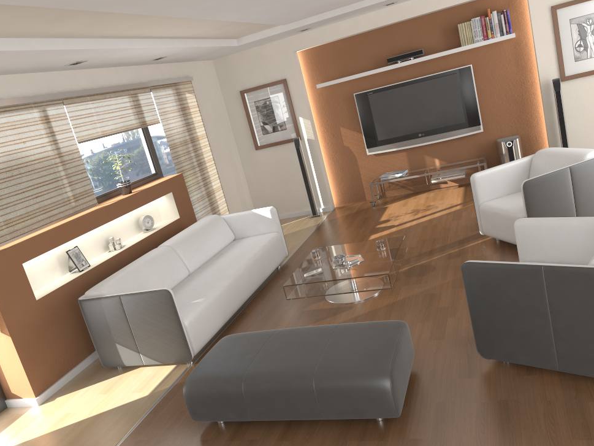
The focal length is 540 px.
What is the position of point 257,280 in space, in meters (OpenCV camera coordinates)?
(-0.39, 0.56, 5.30)

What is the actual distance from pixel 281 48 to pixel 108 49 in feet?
11.1

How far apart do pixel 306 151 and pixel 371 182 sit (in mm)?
1069

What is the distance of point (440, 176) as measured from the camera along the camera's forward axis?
7294mm

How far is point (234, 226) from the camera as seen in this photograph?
617 cm

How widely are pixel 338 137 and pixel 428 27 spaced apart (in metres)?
1.91

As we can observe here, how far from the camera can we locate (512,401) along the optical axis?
2.82 meters

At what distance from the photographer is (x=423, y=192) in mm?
7637

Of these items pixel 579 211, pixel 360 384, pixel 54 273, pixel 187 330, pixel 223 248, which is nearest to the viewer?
pixel 360 384

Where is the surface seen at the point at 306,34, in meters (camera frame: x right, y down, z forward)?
(0.13, -2.56, 7.36)

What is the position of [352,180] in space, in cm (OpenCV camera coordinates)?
(83, -63, 804)

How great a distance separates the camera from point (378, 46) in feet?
24.1

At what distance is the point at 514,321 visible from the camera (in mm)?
2949

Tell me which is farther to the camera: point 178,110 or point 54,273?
point 178,110

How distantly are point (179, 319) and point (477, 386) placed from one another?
214 centimetres

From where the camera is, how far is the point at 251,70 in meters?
7.76

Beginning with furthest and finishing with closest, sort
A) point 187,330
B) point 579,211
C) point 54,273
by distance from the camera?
point 54,273 > point 579,211 > point 187,330

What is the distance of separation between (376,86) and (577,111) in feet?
8.39

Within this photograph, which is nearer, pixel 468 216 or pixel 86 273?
pixel 86 273

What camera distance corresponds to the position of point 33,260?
4675mm

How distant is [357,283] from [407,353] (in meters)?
1.33

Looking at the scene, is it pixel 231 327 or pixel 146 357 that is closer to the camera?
pixel 146 357

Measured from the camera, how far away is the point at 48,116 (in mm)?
4844
